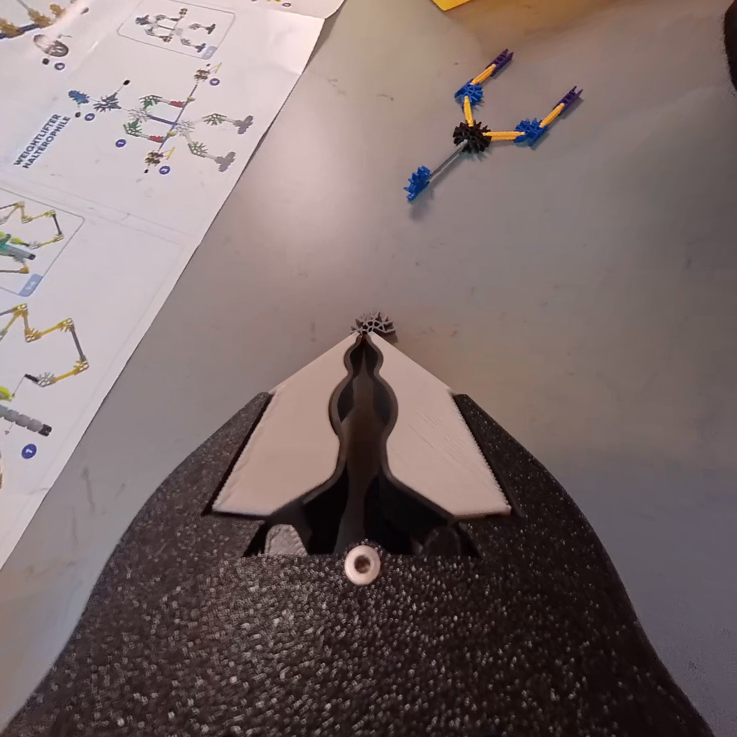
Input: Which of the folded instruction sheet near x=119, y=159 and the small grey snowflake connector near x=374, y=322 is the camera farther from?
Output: The folded instruction sheet.
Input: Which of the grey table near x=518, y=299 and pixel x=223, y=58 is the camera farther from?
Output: Pixel x=223, y=58.
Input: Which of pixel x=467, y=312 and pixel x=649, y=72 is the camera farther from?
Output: Pixel x=649, y=72.
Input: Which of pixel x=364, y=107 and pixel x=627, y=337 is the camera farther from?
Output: Pixel x=364, y=107.
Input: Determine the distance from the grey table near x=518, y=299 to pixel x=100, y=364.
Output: Approx. 21.9 cm.
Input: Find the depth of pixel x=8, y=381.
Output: Approx. 15.5 cm.
